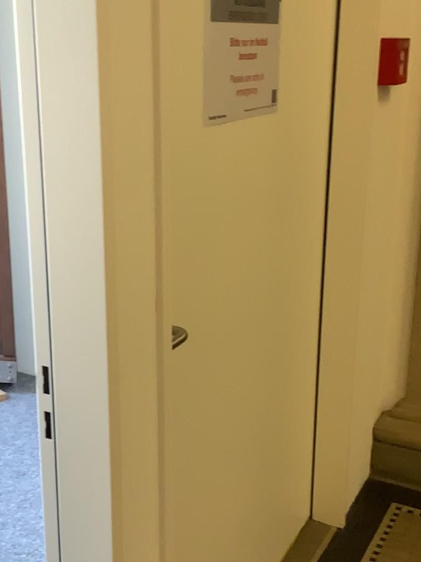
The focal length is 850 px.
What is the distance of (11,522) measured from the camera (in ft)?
9.09

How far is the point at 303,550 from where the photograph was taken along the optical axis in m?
2.66

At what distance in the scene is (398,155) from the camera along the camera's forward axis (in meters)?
2.87

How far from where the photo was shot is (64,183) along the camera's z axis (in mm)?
1228

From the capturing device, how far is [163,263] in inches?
58.6

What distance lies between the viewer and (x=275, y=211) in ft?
7.13

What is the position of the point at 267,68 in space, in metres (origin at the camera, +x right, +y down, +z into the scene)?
(0.13, -0.50, 2.00)

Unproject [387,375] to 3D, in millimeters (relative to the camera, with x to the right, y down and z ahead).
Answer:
(651, 347, 3138)

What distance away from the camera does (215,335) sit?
6.37 ft

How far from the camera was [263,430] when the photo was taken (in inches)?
92.7

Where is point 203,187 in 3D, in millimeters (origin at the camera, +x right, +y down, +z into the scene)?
(-14, -196, 1770)

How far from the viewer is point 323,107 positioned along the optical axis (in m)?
2.36

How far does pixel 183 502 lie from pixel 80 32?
3.73 feet

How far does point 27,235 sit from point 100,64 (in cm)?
30
